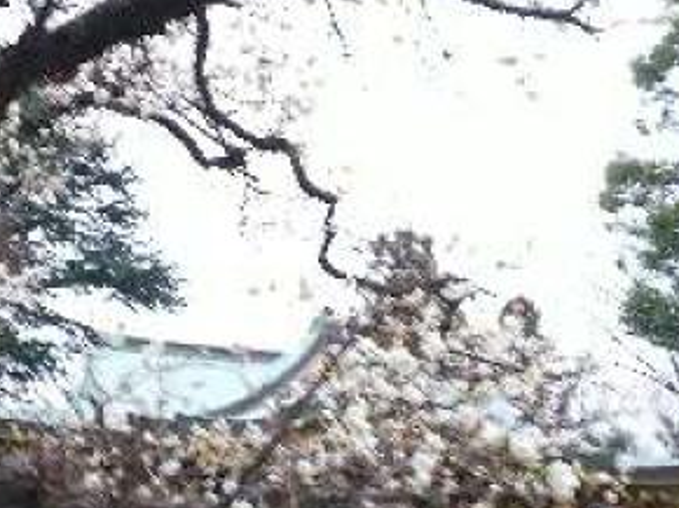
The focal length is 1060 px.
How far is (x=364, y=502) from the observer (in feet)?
17.8

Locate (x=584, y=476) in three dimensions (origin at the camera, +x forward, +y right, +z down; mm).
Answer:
(7946, 1802, 1650)

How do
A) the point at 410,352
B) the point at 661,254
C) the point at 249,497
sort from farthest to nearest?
the point at 661,254, the point at 410,352, the point at 249,497

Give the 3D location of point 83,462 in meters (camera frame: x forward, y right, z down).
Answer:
(5.11, -1.26, 1.03)

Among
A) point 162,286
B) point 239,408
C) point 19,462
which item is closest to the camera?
point 19,462

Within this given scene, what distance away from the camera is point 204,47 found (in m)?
5.63

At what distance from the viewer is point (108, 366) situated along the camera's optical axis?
623 inches

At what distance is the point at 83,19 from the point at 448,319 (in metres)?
3.14

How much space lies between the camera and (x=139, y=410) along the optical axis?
293 inches

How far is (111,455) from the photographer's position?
5.43 metres

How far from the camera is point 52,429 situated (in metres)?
7.28

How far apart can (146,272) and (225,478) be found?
14.1m

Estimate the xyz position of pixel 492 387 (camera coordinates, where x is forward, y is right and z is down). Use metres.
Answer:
(7.02, 1.00, 0.88)

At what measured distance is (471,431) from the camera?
21.8 feet

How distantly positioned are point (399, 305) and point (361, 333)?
0.28 metres

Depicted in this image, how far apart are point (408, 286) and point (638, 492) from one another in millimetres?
6851

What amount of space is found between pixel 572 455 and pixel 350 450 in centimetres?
400

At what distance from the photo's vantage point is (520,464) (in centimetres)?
638

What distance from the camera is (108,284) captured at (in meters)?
19.3

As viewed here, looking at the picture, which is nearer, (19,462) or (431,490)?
(19,462)

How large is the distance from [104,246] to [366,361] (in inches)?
526

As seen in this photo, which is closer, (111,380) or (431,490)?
(431,490)

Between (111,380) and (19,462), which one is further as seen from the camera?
(111,380)
